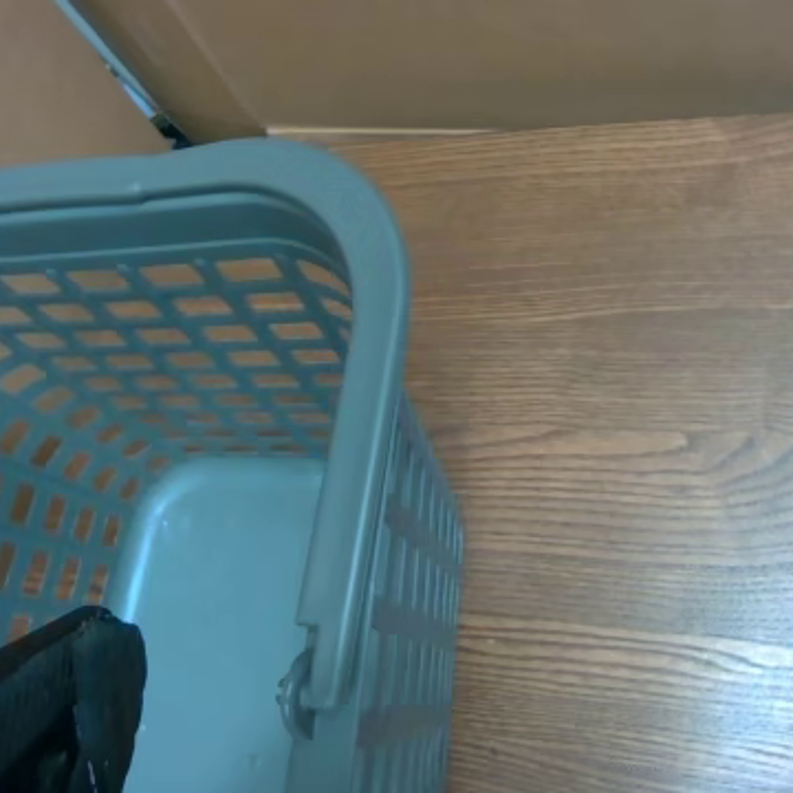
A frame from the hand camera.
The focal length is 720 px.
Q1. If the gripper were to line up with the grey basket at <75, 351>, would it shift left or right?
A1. left

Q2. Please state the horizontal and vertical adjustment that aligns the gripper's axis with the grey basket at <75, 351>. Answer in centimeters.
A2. 20.0 centimeters left, 6.5 centimeters down

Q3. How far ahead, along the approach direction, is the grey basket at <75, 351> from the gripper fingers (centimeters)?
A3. 26.3 centimeters

